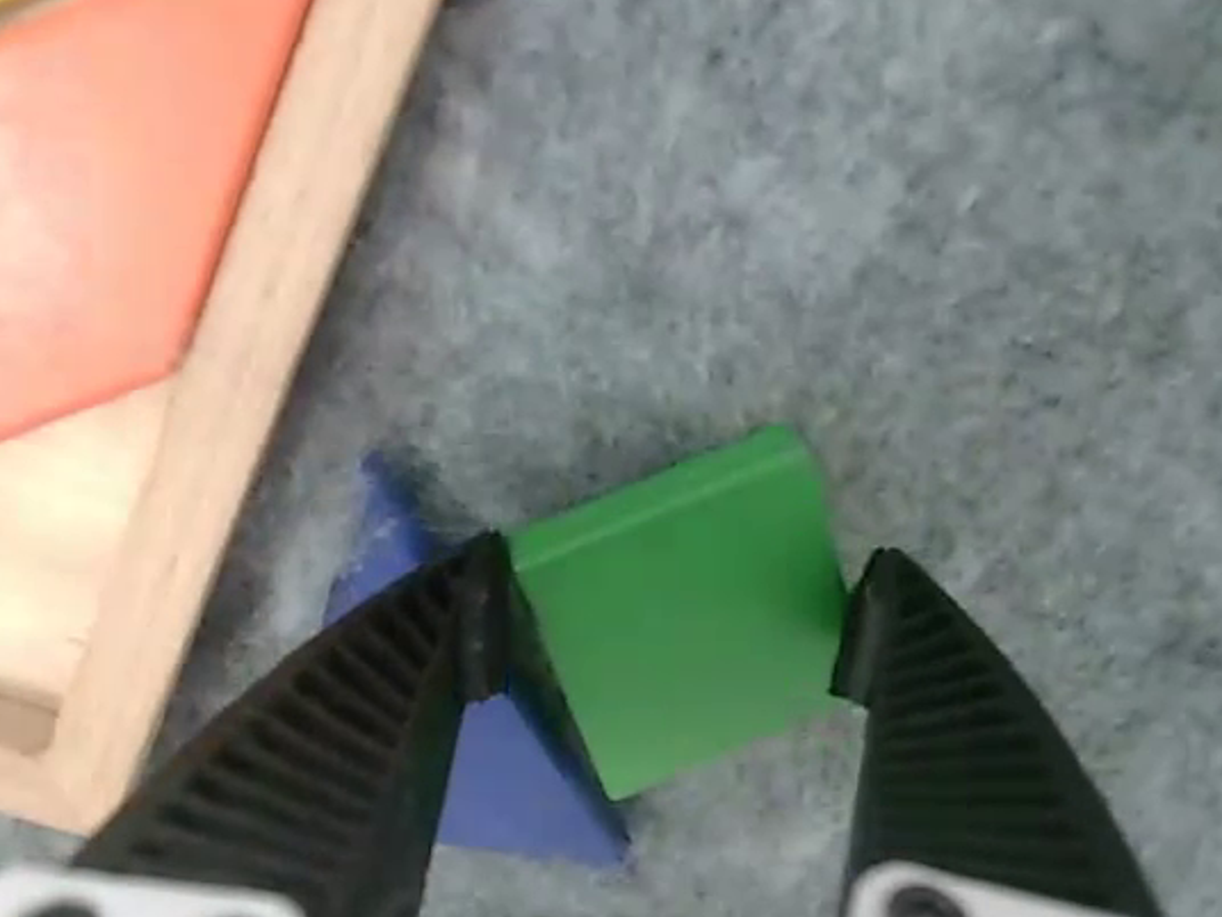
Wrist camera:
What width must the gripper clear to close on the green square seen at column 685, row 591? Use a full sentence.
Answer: Edge to edge, the green square seen at column 685, row 591 spans 3.3 centimeters.
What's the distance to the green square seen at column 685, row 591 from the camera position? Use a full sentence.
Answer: From the viewpoint of this photo, the green square seen at column 685, row 591 is 11.4 centimeters away.
